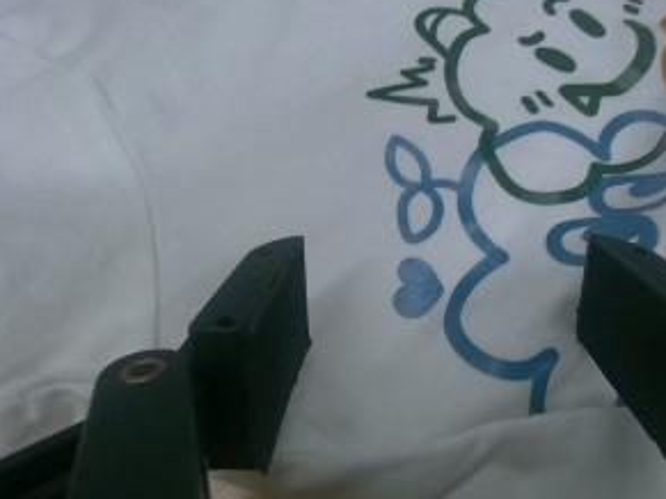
camera distance: the surface at column 596, row 452 less than the surface at column 88, row 193? Yes or no?
yes
What is the depth value of the surface at column 99, row 8?
Along the camera's viewing axis, the surface at column 99, row 8 is 17.4 cm out.
Range to the surface at column 399, row 5?
The camera sees the surface at column 399, row 5 at a depth of 16.4 cm.
Compute the norm of the vector from the surface at column 99, row 8 to the surface at column 184, row 113.
The distance separating the surface at column 99, row 8 and the surface at column 184, row 113 is roughly 5.8 cm.
How much is the distance from the surface at column 399, row 5 to the surface at column 104, row 197?
The straight-line distance between the surface at column 399, row 5 and the surface at column 104, row 197 is 11.0 cm.
what depth is the surface at column 397, row 44 at
The surface at column 397, row 44 appears at a camera distance of 15.7 cm.
Can you measure the surface at column 397, row 44 to the surface at column 596, row 452?
As the crow flies, the surface at column 397, row 44 to the surface at column 596, row 452 is 12.8 cm.
distance camera the surface at column 104, row 197
The distance from the camera to the surface at column 104, row 197 is 14.1 cm.
